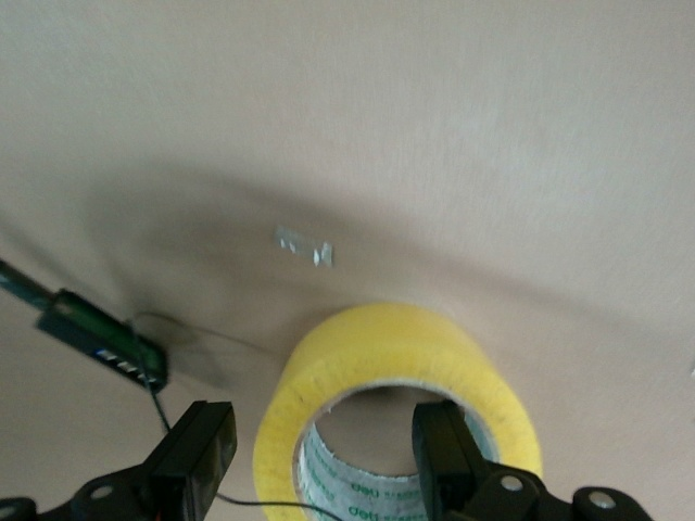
(1) Nearer to camera: point (x=624, y=58), or point (x=85, y=471)?
Solution: point (x=624, y=58)
(2) Is point (x=245, y=326) in excess of 160 mm from the lens? Write 1 for yes and 0 for no.
Solution: 1
(3) what depth is the tape at (x=396, y=407) at
[mm] Digits only.
Solution: 210
